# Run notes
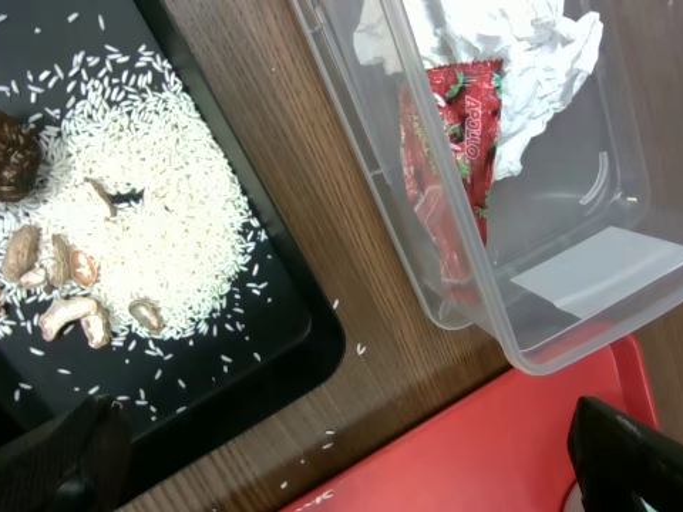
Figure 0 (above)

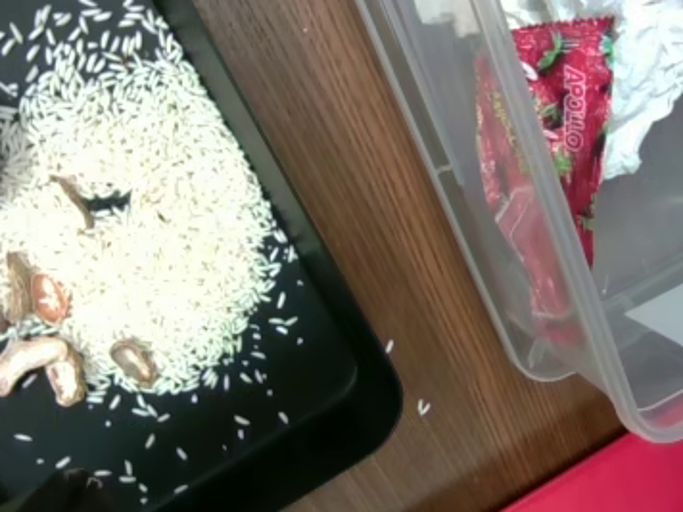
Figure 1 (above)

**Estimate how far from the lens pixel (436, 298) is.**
Roughly 29 centimetres

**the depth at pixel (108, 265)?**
Roughly 25 centimetres

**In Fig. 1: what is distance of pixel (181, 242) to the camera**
Roughly 26 centimetres

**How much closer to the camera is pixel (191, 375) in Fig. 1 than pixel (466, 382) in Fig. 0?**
6 centimetres

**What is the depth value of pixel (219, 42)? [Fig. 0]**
Roughly 24 centimetres

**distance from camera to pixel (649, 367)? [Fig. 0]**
Roughly 38 centimetres

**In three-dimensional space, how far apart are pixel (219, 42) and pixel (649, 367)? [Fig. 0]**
Roughly 40 centimetres

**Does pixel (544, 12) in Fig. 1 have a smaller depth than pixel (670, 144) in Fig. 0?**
Yes

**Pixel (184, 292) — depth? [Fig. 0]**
Roughly 26 centimetres

